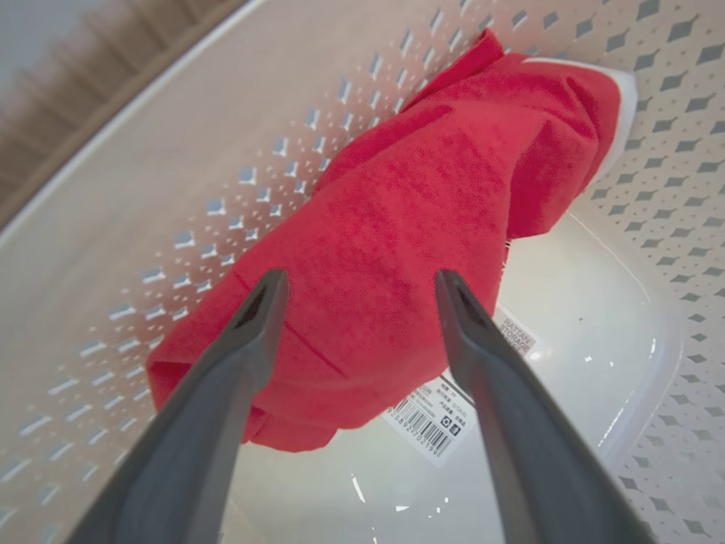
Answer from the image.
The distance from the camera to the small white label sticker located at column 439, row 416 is 205 mm.
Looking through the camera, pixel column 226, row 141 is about 104 mm away.
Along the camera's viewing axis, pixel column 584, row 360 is 211 mm out.
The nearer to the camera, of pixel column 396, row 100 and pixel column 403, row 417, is pixel column 396, row 100.
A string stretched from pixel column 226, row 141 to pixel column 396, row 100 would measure 76 mm.
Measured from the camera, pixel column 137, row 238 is 104 mm away.
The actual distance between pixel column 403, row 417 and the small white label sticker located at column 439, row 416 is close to 20 mm.
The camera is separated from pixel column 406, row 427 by 202 mm.
